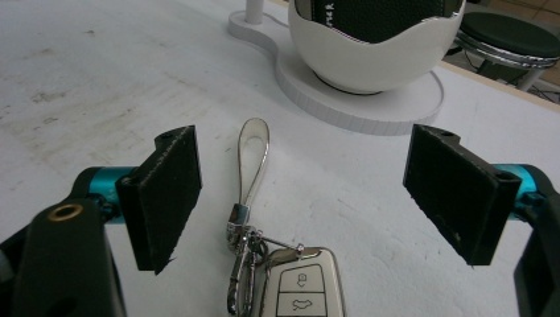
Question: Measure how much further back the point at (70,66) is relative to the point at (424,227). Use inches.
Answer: 2.9 inches

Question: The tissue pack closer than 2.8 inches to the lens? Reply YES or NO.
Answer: I can't find the tissue pack in this picture.

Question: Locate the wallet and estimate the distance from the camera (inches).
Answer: I can't see the wallet here.

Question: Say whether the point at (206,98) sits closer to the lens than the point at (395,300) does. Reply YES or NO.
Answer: NO

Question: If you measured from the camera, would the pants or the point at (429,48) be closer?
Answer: I don't see the pants anywhere in the frame.

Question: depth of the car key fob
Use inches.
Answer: 5.0 inches

